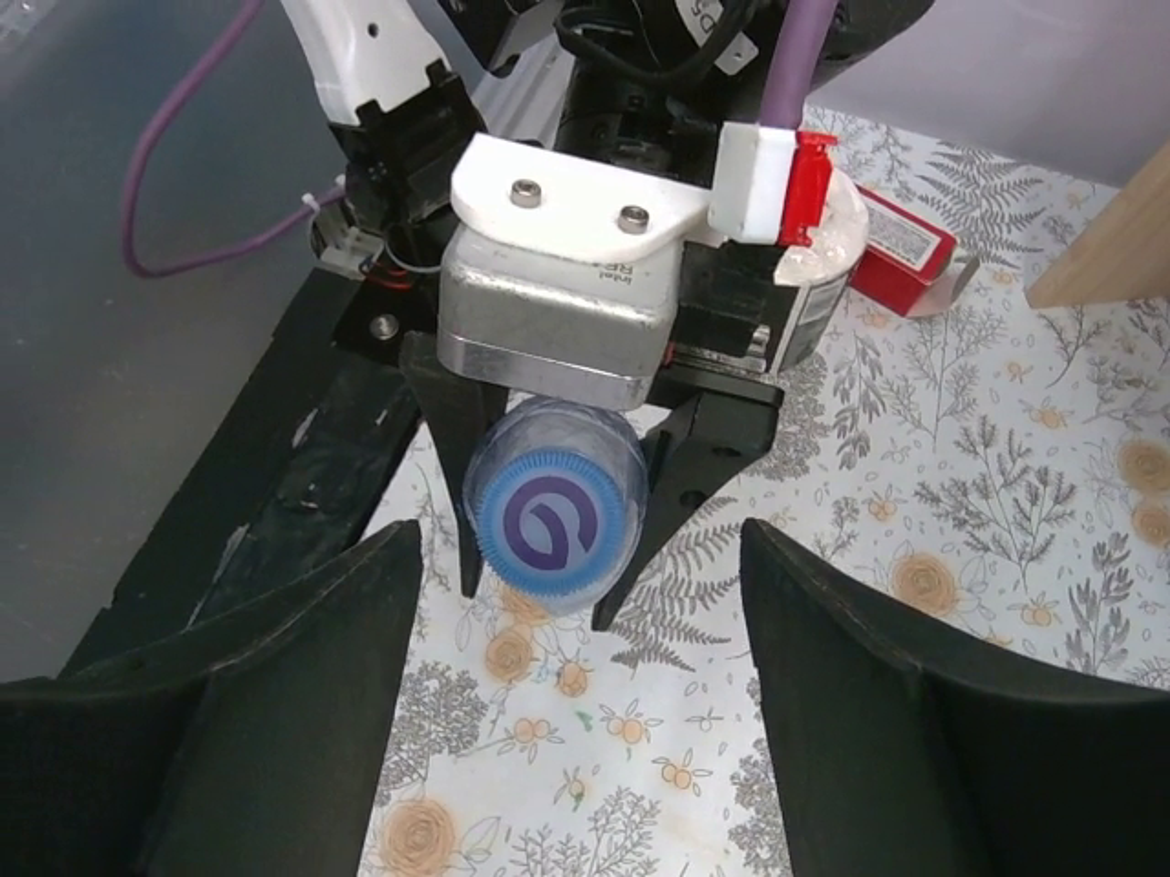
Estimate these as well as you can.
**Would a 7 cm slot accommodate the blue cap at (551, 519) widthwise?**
yes

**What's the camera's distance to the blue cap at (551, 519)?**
approx. 14.7 cm

